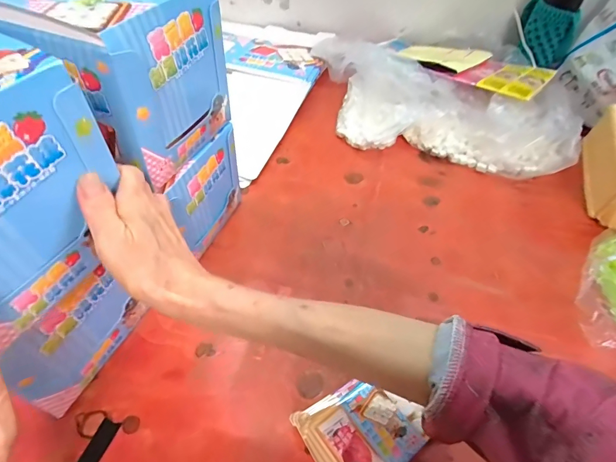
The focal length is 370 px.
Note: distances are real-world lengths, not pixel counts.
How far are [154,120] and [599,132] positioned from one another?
2.318ft

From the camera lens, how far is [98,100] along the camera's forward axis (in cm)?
28.5

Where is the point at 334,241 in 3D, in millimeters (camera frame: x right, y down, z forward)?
(36, 14, 500)

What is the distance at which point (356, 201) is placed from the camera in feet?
1.810

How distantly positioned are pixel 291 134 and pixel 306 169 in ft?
0.334

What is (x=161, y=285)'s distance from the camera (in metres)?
0.228

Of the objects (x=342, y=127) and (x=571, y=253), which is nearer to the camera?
(x=571, y=253)

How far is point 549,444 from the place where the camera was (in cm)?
20.3

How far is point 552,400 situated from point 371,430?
0.495 ft

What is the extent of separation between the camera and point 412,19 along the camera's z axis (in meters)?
0.814

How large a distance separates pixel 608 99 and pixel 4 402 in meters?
0.866

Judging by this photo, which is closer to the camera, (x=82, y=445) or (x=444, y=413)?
(x=444, y=413)

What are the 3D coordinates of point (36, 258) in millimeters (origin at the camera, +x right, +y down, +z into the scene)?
(-175, 18, 239)

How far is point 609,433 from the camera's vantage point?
18.7 centimetres

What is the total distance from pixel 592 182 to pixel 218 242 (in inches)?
22.78

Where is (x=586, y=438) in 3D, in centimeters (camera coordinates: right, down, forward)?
(14.1, 10.5, 18.8)

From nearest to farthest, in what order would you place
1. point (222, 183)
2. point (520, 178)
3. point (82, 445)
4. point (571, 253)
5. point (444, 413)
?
point (444, 413)
point (82, 445)
point (222, 183)
point (571, 253)
point (520, 178)

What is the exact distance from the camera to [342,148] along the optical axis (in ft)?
2.074

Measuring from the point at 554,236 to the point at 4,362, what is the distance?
64.4cm

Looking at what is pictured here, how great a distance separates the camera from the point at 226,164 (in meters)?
0.455

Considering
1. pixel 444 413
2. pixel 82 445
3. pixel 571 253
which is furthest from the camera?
pixel 571 253

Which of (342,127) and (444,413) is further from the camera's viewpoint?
(342,127)

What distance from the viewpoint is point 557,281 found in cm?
50.1
